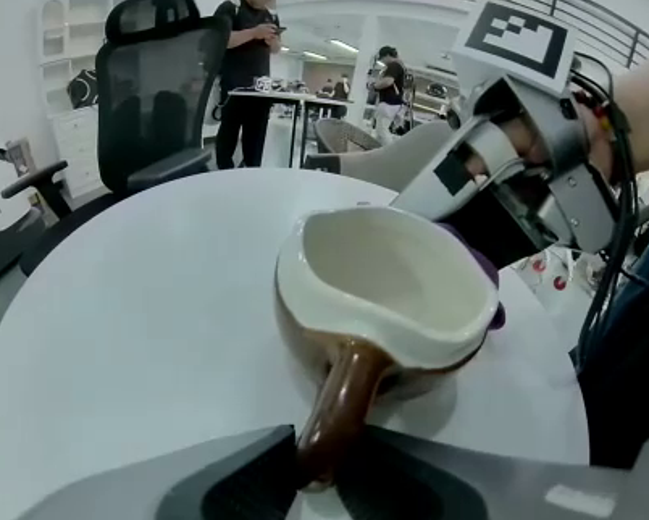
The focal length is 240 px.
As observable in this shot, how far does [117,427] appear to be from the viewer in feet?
0.265

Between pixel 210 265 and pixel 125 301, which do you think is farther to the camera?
pixel 210 265

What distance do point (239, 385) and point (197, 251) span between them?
0.130m

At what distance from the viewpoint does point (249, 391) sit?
0.376 feet

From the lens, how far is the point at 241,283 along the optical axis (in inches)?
7.03

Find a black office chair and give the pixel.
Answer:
(165, 76)

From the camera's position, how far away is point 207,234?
22.0cm

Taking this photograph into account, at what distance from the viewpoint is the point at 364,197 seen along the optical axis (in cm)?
33.7

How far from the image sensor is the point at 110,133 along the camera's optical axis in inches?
26.16

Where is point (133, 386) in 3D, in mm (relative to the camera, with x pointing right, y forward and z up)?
(-106, 100, -66)

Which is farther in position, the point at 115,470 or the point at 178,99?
the point at 178,99

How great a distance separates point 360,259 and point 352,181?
272 millimetres

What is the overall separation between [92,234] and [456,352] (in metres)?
0.311

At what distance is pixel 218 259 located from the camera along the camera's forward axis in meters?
0.196

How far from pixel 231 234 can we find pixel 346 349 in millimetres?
179

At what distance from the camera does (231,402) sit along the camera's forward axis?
0.107 meters

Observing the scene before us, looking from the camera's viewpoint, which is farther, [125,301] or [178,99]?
[178,99]

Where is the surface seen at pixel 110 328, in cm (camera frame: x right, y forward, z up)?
(-14.1, 12.4, -3.9)
